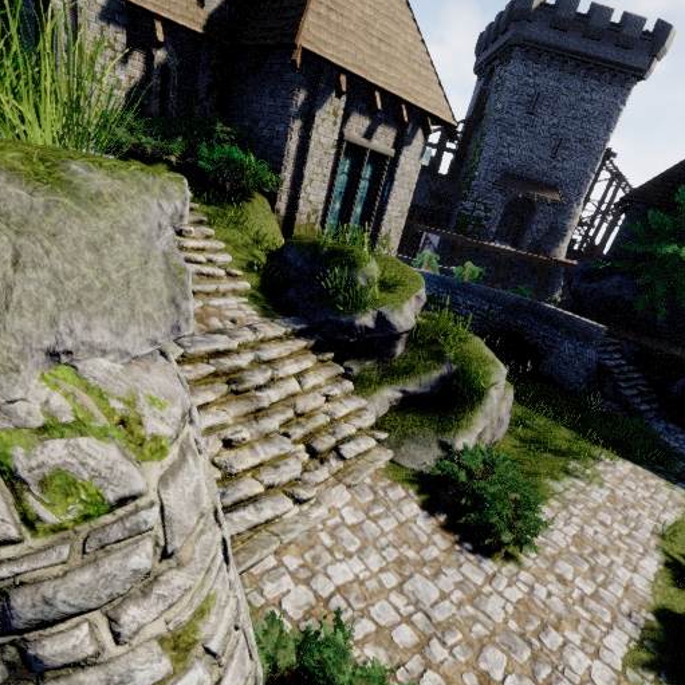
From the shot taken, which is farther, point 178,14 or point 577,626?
point 178,14

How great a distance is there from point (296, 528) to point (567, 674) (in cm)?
370

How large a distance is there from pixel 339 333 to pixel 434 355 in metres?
2.24

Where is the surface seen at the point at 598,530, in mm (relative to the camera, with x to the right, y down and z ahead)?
(5043, 3739, 8462)

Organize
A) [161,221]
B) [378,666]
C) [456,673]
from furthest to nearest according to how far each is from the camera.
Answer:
[456,673], [378,666], [161,221]

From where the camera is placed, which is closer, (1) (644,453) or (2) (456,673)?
(2) (456,673)

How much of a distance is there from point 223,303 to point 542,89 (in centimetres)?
3782

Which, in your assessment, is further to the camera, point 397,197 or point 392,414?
point 397,197

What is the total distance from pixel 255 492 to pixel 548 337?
1655 centimetres

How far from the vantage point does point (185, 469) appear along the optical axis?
6.66ft

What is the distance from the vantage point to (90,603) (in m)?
1.60

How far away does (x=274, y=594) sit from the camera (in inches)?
186

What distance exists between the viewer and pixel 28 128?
242cm

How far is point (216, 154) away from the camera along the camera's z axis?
36.2 ft

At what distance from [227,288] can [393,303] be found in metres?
3.34

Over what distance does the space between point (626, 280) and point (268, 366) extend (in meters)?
21.0

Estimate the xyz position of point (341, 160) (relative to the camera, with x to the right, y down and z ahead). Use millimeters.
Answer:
(-75, -5216, 12872)

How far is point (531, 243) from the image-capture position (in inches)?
1562

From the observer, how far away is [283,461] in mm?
6167

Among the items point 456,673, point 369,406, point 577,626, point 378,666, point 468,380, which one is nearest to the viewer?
point 378,666

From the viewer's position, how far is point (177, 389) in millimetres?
2012

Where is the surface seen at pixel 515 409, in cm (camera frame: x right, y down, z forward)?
(570, 228, 1436)

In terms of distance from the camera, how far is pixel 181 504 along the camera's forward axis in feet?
6.44
